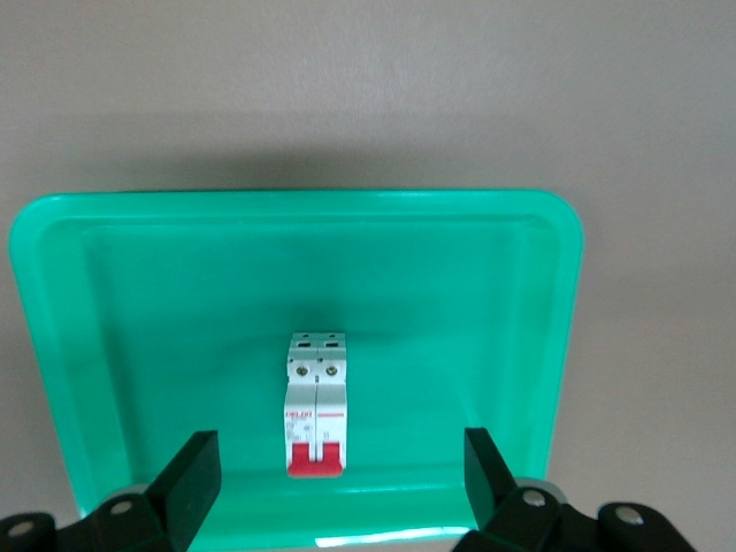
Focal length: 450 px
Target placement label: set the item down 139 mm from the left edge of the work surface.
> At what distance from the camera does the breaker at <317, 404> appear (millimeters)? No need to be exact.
252
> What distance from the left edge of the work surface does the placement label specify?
139 mm
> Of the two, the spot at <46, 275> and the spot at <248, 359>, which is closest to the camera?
spot at <46, 275>
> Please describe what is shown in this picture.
A white circuit breaker with a red switch lies in a green tray on a grey surface, with two black gripper fingers visible at the lower edge.
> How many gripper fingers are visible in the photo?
Two gripper fingers are visible.
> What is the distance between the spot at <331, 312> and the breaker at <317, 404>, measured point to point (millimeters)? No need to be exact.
68
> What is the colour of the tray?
Green
